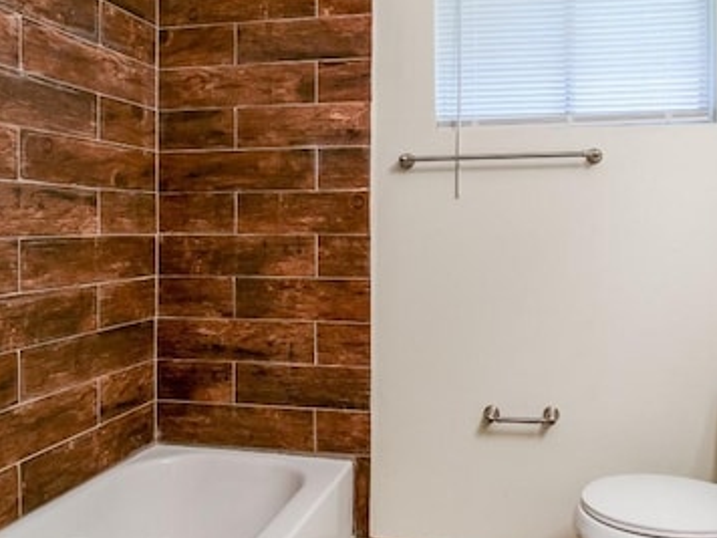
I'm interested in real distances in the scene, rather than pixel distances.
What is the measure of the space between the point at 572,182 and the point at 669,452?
91 centimetres

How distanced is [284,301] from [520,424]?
0.90m

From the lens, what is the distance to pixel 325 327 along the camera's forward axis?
205cm

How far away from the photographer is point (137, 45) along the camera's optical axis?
6.77 ft

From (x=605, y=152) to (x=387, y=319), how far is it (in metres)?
0.91

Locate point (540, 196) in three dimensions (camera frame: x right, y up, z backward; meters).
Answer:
(0.60, 0.24, -1.79)

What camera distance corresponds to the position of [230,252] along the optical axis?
6.99 feet

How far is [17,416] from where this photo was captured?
1733 mm

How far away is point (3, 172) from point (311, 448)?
4.11 ft

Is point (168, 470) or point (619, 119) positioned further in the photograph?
point (168, 470)

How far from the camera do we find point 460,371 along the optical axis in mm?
1918

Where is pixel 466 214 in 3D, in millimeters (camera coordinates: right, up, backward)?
(366, 185, -1870)

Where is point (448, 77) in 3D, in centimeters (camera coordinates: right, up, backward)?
(31, 66, -189)

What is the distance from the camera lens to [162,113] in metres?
2.17

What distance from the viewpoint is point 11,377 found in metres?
1.71

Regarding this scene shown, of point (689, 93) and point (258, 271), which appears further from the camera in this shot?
point (258, 271)

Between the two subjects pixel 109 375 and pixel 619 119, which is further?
pixel 109 375

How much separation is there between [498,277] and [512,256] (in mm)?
82

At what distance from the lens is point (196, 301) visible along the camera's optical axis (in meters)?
2.19

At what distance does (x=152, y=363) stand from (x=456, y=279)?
1.15 meters

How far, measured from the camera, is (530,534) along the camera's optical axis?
1887mm
